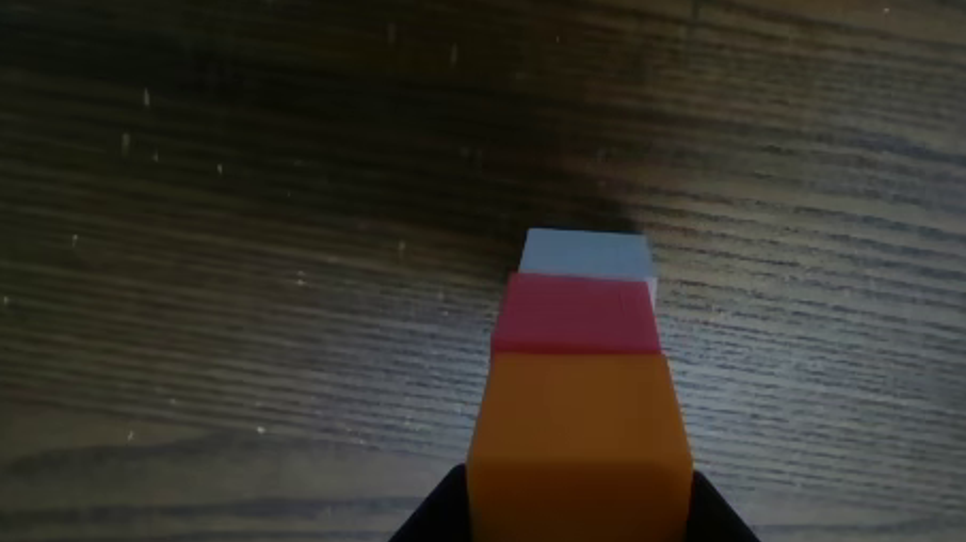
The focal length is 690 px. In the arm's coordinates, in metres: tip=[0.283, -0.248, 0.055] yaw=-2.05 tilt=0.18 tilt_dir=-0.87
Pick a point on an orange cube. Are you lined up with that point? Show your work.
Orange cube: pixel (581, 461)
Spot straight below the gripper: (571, 513)
Offset right in the image ≈ 0.002 m
Offset up in the image ≈ 0.017 m
Image right, in the arm's axes = (cos(yaw), sin(yaw)) = (cos(-2.05), sin(-2.05)) = (-0.461, -0.887)
Image up, in the arm's axes = (-sin(yaw), cos(yaw)) = (0.887, -0.461)
Move = offset right · image right + offset up · image up = 0.002 · (-0.461, -0.887) + 0.017 · (0.887, -0.461) = (0.014, -0.010) m
Goal = tip + move = (0.283, -0.248) + (0.014, -0.010) = (0.297, -0.258) m
Distance to move = √(0.014² + (-0.010)²) = 0.017 m
Lined up (within 0.02 m)? 0.017 < 0.02, so yes
